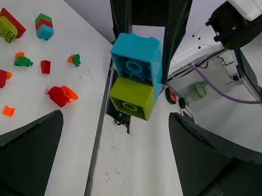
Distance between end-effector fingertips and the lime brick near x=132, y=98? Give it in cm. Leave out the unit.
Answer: 1.9
